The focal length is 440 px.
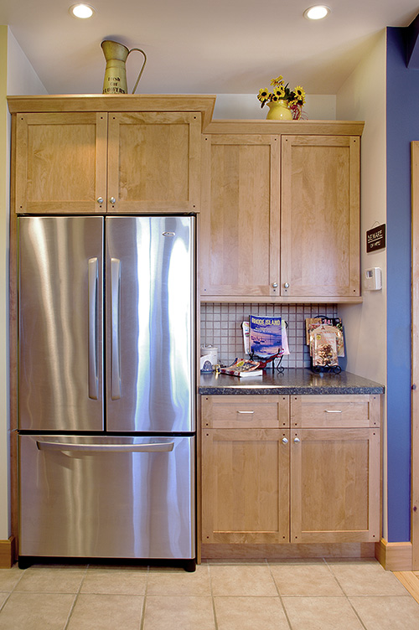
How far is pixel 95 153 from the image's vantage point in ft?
7.41

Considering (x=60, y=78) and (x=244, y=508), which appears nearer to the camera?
(x=244, y=508)

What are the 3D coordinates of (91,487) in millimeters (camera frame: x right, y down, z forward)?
(-583, 857, 2188)

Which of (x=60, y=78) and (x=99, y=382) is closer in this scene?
(x=99, y=382)

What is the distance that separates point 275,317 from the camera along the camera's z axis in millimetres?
2852

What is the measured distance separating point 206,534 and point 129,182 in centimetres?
184

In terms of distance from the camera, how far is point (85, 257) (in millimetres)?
2189

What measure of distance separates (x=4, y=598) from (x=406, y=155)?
2.84 metres

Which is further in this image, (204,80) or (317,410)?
(204,80)

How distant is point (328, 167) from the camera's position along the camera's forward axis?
2557 mm

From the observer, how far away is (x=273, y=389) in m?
2.25

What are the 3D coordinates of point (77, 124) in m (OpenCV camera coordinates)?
(-0.68, -0.98, 2.28)

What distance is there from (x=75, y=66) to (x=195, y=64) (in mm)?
721

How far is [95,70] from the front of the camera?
2.69 meters

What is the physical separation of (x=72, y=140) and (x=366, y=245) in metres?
1.68

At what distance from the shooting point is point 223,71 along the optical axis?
2662 mm

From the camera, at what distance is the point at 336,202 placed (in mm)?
2557

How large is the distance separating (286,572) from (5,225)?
2246mm

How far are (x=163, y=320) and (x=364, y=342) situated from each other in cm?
115

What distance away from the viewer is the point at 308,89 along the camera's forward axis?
2898 millimetres

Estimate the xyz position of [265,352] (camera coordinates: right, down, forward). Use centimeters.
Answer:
(35, 24, 281)
